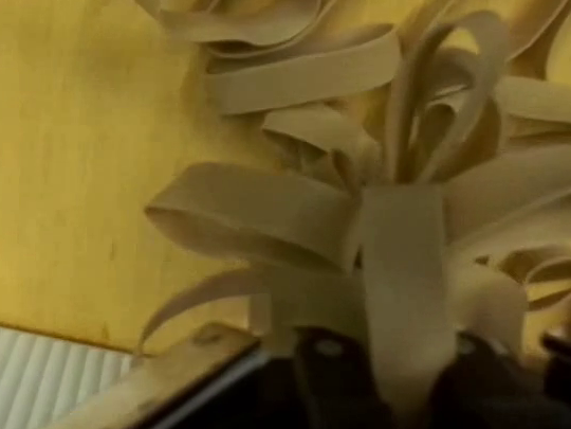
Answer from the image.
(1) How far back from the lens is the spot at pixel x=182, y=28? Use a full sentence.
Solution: The distance from the camera to the spot at pixel x=182, y=28 is 8.2 inches.
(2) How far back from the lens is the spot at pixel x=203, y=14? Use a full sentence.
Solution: The distance from the camera to the spot at pixel x=203, y=14 is 8.4 inches.
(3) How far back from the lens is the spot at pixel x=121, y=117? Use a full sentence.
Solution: The distance from the camera to the spot at pixel x=121, y=117 is 9.4 inches.
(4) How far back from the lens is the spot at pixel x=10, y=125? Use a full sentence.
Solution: The distance from the camera to the spot at pixel x=10, y=125 is 9.4 inches.
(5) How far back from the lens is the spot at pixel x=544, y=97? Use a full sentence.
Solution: The distance from the camera to the spot at pixel x=544, y=97 is 8.7 inches.
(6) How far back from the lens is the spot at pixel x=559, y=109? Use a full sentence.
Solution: The distance from the camera to the spot at pixel x=559, y=109 is 8.8 inches.
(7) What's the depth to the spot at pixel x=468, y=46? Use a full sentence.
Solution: Relative to the camera, the spot at pixel x=468, y=46 sits at a depth of 8.9 inches.
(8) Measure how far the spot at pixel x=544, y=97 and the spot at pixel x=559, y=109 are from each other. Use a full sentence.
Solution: The vector from the spot at pixel x=544, y=97 to the spot at pixel x=559, y=109 has a length of 0.2 inches.
